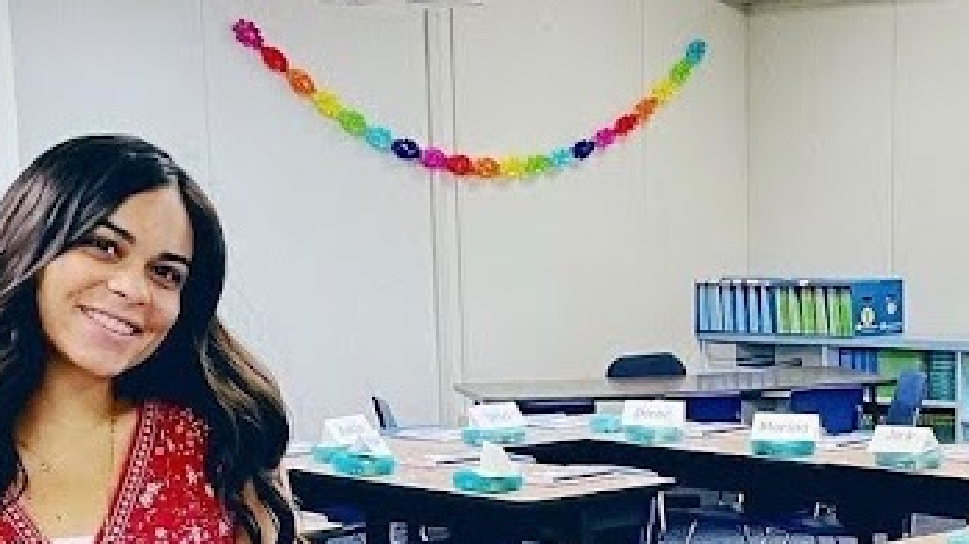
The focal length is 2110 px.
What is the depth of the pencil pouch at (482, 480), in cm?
694.9
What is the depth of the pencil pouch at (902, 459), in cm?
747.7
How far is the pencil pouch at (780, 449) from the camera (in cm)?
783.2
